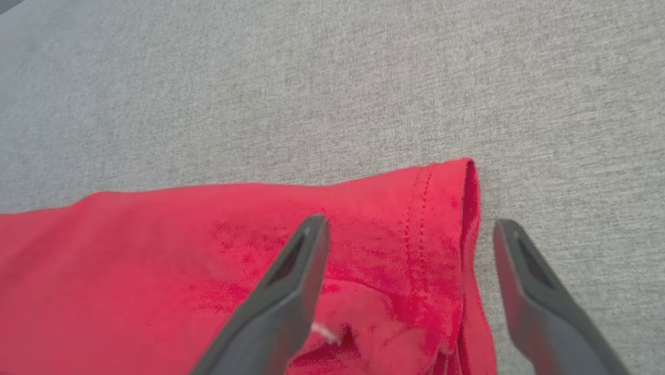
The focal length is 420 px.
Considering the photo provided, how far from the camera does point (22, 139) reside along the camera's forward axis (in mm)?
329

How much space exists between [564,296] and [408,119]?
0.369ft

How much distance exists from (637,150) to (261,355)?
13.3cm

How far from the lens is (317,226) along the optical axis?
10.1cm

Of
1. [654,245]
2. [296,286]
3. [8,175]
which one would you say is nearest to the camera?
[296,286]

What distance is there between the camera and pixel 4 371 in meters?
0.223

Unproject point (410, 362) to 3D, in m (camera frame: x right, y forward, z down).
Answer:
(0.025, 0.131, 0.056)

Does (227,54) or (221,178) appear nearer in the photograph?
(221,178)

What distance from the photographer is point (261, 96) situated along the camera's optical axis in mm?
220

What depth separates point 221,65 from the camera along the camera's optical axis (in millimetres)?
246

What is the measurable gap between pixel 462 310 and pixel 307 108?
118 millimetres

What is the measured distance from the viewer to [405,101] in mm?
178

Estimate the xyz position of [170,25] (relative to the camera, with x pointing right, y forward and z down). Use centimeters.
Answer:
(-10.5, 29.1, -10.7)

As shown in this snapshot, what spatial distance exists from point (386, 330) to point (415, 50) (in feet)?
0.394

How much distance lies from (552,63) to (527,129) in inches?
1.17

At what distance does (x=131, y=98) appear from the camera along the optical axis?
0.277m

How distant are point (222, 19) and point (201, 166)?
0.323ft

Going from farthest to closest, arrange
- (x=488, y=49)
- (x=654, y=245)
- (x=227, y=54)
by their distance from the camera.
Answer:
(x=227, y=54)
(x=488, y=49)
(x=654, y=245)

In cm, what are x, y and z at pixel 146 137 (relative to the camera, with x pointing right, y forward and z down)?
(-10.5, 25.4, -2.9)

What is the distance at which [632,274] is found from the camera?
11.8 centimetres

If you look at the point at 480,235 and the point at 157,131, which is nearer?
the point at 480,235

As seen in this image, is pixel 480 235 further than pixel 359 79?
No

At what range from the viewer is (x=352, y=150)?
182 mm
